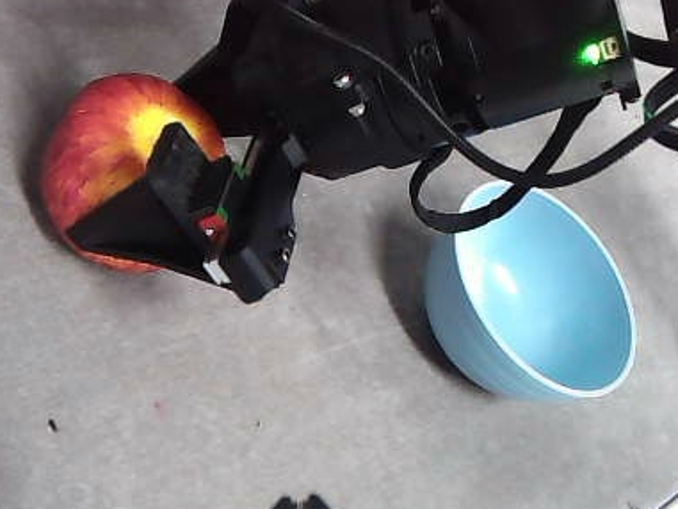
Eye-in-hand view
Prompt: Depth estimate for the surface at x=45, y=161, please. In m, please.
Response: 0.321 meters.

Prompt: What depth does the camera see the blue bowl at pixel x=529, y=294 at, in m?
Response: 0.480 meters.

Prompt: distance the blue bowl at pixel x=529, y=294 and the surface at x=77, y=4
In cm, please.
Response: 29.2 centimeters.

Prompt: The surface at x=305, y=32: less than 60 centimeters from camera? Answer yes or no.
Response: Yes.

